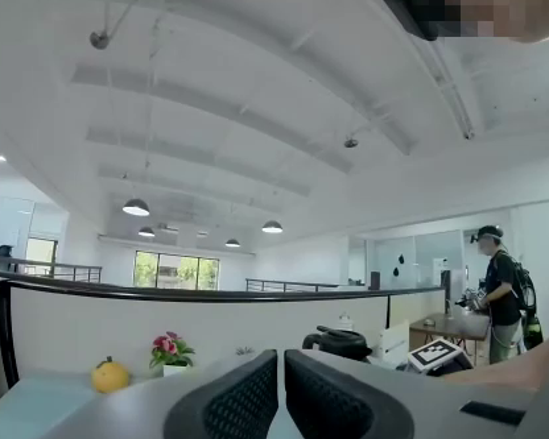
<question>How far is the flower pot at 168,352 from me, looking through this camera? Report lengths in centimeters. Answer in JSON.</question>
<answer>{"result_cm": 41.4}</answer>
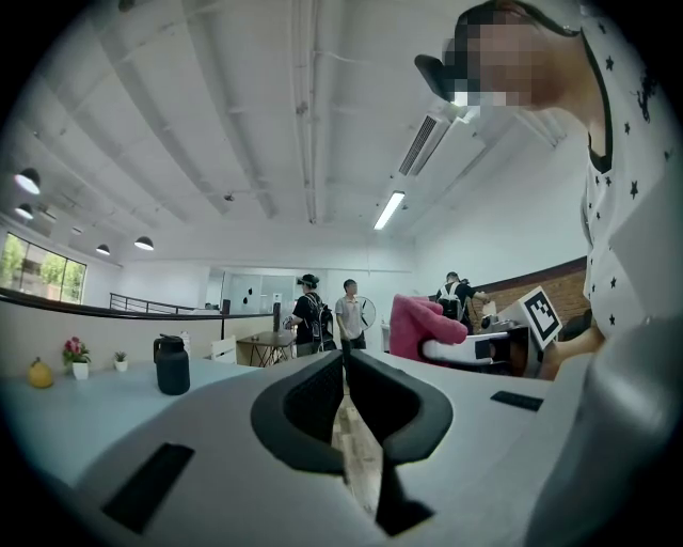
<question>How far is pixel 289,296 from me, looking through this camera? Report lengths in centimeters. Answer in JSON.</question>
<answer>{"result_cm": 536.3}</answer>
